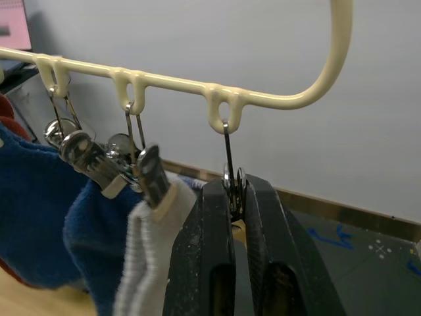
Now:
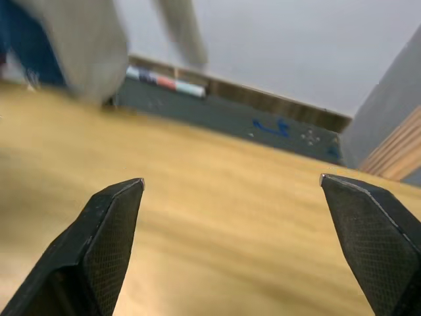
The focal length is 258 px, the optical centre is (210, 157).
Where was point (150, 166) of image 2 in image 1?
out of view
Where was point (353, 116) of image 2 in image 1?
out of view
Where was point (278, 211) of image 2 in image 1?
out of view
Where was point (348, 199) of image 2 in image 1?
on the gripper
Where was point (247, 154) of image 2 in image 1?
out of view
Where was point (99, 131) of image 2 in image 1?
out of view
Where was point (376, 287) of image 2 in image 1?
on the gripper
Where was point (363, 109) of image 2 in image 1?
out of view
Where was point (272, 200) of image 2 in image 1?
out of view
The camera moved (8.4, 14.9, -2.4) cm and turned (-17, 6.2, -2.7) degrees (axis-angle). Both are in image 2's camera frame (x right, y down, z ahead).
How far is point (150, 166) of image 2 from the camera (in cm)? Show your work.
In image 1: out of view, so can't triangulate
Depth: about 26.8 cm
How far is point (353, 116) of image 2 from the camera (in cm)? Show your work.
In image 1: out of view, so can't triangulate
Depth: about 99.5 cm
